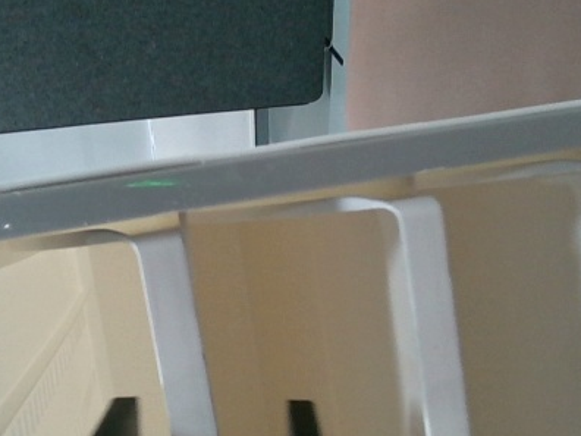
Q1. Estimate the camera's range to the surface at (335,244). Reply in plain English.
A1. The camera is separated from the surface at (335,244) by 21.5 cm.

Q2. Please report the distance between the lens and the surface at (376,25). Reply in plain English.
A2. From where the picture was taken, the surface at (376,25) is about 53.6 cm away.

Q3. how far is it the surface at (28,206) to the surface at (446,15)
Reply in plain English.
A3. The distance from the surface at (28,206) to the surface at (446,15) is 37.6 cm.

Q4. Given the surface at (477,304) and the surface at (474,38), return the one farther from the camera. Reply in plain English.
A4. Of the surface at (477,304) and the surface at (474,38), the one farther from the camera is the surface at (474,38).

